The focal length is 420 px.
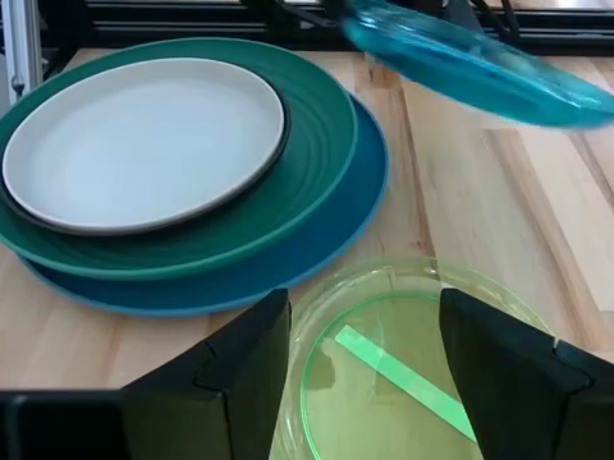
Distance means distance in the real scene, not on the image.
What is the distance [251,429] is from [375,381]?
0.506ft

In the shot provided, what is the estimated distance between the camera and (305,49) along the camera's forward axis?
0.440 metres

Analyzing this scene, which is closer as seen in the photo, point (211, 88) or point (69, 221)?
point (69, 221)

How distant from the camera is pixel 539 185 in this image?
30.4cm

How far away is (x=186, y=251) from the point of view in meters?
0.238

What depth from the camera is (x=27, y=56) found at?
1.223 feet

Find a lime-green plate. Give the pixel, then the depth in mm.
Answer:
[393, 364], 217 mm

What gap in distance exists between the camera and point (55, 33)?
17.05 inches

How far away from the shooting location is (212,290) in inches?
9.02

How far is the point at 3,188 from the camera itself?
261mm

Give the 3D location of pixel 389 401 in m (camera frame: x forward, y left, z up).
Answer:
(0.205, -0.042, -0.087)

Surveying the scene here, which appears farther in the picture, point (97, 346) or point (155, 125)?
point (155, 125)

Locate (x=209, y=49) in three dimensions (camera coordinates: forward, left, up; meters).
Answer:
(0.365, 0.084, 0.157)

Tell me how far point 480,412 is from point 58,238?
0.245 m

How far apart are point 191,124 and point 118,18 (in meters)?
0.239

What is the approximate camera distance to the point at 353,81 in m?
0.400

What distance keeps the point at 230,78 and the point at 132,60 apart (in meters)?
0.093

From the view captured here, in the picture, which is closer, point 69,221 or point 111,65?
point 69,221
